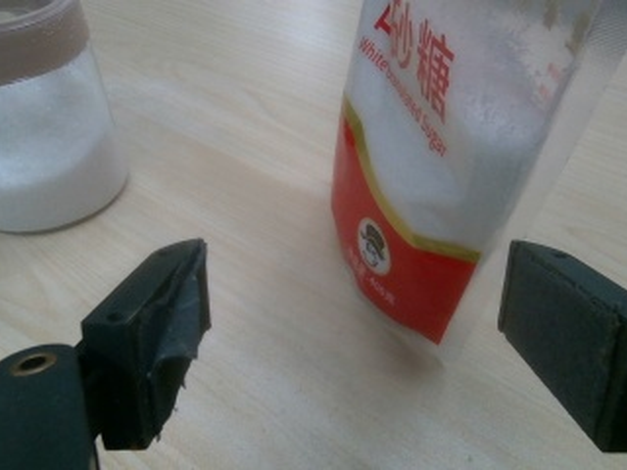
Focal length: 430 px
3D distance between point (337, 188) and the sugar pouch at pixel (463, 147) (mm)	76
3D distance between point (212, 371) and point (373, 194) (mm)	90
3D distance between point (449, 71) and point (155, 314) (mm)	93
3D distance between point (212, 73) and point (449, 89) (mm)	257
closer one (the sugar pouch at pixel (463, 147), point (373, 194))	sugar pouch at pixel (463, 147)
